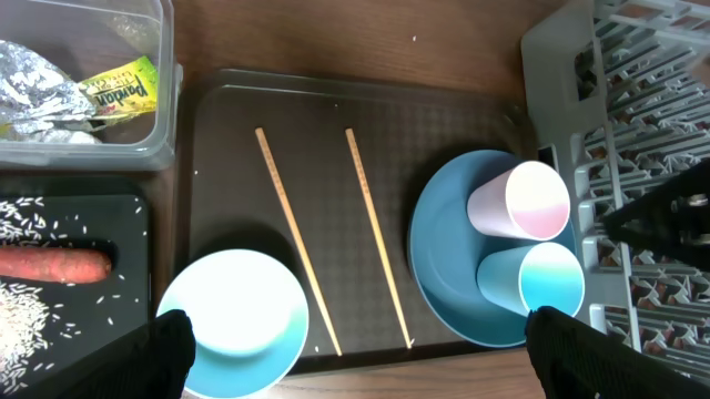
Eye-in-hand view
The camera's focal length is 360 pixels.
With image rows numbered from the top starting at zero, is the row number of the light blue cup near (530, 276) smaller than that of the small pink cup near (518, 204)?
no
If the small pink cup near (518, 204) were nudged away from the picture's centre line, which way would it travel, right or left?
right
Sweeping a ruler's edge top-to-bottom across the picture, which object does it meet first, the small pink cup near (518, 204) or the light blue cup near (530, 276)?
the small pink cup
To slide the light blue cup near (530, 276) toward the centre of the photo, which side of it should I push, left or right?
right
To move the light blue cup near (530, 276) away from the middle of the image, do I slide it left or right?
right
